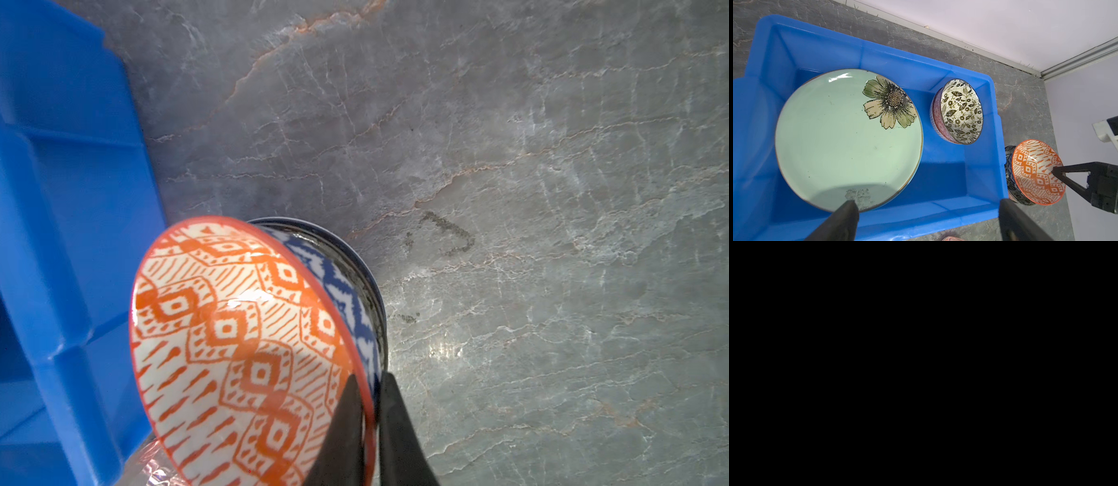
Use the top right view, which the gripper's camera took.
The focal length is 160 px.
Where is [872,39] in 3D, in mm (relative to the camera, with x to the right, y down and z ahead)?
(-113, -162, 339)

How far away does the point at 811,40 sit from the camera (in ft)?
0.68

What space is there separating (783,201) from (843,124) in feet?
0.41

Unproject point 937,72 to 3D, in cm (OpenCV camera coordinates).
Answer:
(2.1, -8.2, 28.9)

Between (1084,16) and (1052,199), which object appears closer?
(1052,199)

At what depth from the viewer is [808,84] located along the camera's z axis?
0.22 metres

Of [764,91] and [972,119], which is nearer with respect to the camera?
[764,91]

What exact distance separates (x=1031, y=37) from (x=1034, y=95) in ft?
0.63

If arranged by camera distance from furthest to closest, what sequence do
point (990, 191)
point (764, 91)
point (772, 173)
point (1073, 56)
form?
point (1073, 56) → point (990, 191) → point (772, 173) → point (764, 91)

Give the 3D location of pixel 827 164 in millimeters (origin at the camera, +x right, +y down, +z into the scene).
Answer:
(-136, 58, 222)

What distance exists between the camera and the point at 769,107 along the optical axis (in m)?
0.19

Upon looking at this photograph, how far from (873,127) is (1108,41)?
751mm

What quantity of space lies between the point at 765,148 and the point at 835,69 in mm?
140

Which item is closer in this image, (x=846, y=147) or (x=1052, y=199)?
(x=846, y=147)

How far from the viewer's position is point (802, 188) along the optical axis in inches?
7.83

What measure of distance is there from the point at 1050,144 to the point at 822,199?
67.3 centimetres

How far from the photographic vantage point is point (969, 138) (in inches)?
12.39

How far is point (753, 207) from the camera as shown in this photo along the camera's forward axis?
17.2cm

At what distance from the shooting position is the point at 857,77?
259 mm

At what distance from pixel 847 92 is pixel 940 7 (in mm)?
299

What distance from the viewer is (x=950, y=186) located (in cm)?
34.2

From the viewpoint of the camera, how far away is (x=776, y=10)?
27.0 centimetres

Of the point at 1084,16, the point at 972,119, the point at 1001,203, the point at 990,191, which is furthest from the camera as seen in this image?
the point at 1084,16
